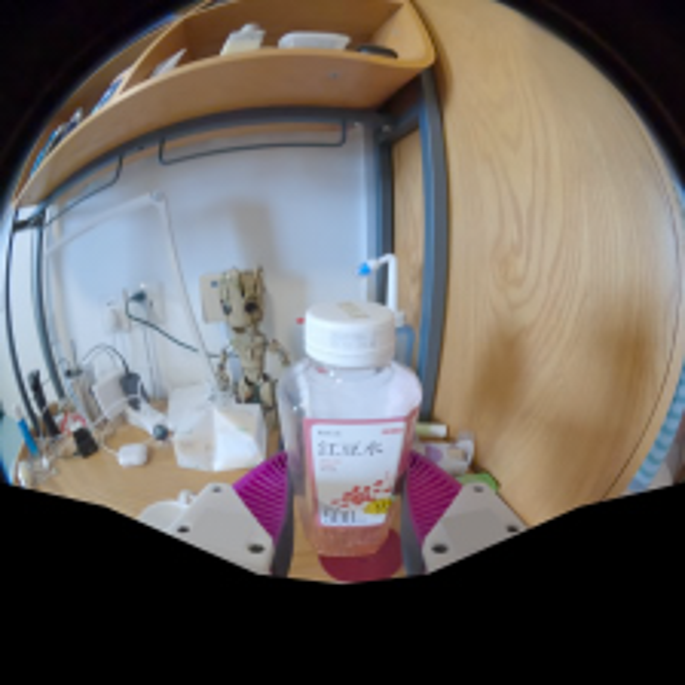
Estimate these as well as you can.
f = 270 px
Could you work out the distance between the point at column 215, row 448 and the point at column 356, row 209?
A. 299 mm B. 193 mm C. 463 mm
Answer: C
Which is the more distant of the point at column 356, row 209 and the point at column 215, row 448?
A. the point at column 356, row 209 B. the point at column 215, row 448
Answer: A
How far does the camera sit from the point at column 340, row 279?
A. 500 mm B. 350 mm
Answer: A
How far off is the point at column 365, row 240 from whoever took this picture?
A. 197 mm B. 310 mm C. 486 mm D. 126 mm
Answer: C
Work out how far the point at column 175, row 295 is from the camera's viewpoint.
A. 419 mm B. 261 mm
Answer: A
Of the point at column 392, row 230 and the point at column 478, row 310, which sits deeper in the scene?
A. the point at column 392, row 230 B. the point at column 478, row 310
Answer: A
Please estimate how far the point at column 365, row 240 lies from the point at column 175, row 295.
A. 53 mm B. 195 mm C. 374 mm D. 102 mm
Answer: C
